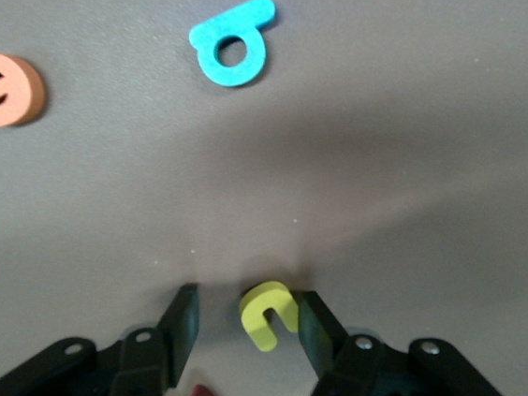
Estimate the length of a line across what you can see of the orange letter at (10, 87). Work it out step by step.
Real span ≈ 2.5 cm
Edge pixels: (10, 55), (10, 125)
Span in pixels = 125 − 55 = 70 px
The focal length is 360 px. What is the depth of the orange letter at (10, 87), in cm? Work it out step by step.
Depth = focal length × real span / span in pixels = 360 × 2.5 / 70 = 12.9 cm
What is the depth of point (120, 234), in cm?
14.9
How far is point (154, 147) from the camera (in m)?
0.142
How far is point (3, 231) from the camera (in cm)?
14.8
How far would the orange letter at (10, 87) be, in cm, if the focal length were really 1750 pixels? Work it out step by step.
Depth = focal length × real span / span in pixels = 1750 × 2.5 / 70 = 62.5 cm
